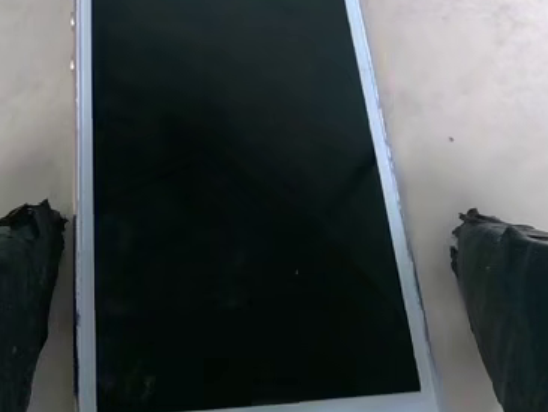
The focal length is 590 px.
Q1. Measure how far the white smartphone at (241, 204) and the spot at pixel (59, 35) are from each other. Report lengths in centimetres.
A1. 5.2cm.

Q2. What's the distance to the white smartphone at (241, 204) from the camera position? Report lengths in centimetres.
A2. 10.0cm.

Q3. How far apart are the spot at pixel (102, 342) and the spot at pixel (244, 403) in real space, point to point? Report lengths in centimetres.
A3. 2.3cm.

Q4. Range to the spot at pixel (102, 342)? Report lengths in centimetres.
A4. 8.7cm.

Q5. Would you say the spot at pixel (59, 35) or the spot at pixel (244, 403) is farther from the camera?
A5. The spot at pixel (59, 35).

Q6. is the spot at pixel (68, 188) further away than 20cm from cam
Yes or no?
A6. No.

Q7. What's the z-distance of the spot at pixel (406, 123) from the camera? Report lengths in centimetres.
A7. 11.8cm.

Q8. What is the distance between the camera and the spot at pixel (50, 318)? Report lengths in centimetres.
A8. 9.4cm.

